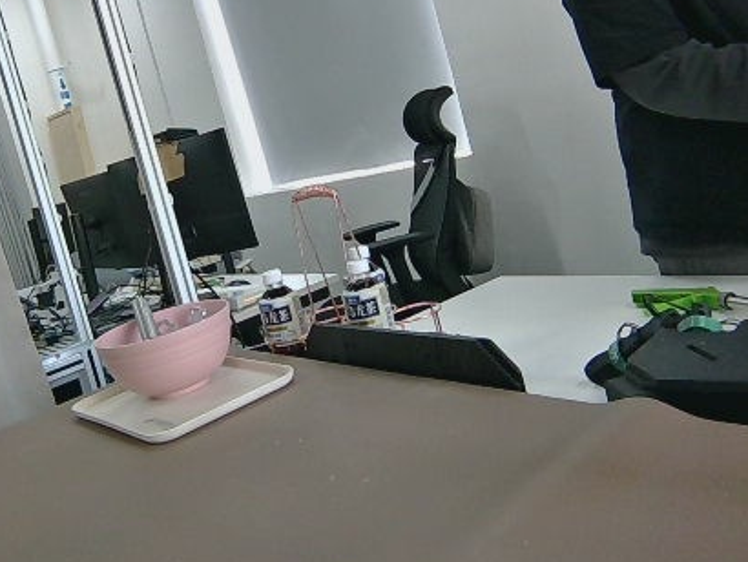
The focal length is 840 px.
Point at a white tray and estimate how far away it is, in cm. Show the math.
Position in the image: (239, 382)
Edges: (99, 423), (292, 375)
Size in pixels = √((292 - 99)² + (423 - 375)²) = 199 px
Real size ≈ 25.8 cm
Distance = focal length · real size / size in pixels = 840 · 25.8 / 199 = 108.9 cm
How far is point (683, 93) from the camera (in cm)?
128.8
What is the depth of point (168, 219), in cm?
141.1
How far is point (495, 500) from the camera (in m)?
0.641
